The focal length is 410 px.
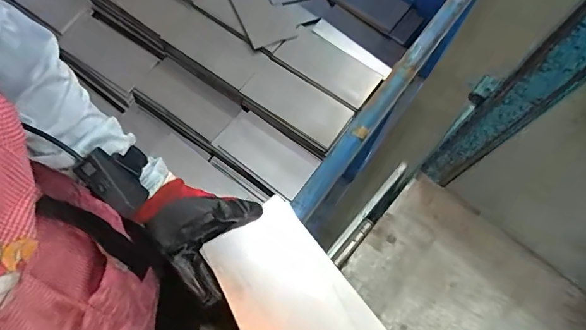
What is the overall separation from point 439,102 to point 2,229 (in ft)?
4.744

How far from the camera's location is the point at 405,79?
2.437 feet

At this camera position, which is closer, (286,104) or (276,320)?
(276,320)

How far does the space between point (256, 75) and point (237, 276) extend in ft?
2.101

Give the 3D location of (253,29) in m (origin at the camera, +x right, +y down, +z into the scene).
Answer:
(-0.104, -0.357, 1.074)

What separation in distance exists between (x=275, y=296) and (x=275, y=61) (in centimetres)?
68.8

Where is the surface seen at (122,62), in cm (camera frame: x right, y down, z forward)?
(-46.7, -28.0, 111.9)

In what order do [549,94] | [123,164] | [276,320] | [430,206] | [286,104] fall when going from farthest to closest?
1. [286,104]
2. [430,206]
3. [276,320]
4. [123,164]
5. [549,94]

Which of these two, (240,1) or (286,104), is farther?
(240,1)

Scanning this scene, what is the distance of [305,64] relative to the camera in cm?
103.6

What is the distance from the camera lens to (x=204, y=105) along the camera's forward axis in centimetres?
107.5

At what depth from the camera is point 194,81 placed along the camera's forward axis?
1083mm

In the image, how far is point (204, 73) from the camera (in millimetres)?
1071

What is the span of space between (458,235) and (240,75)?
693 mm

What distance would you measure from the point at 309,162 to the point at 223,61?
34.9 cm

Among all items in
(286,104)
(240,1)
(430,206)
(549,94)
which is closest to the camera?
(549,94)

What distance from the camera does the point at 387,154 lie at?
5.403 ft

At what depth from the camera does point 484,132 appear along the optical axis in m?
0.418

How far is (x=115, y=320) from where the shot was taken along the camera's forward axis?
1.631 ft

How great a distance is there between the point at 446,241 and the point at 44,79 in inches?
19.57

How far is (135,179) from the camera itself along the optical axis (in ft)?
1.365

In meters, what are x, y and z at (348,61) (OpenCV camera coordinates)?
(0.142, -0.265, 1.047)

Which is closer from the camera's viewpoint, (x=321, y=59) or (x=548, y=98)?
(x=548, y=98)
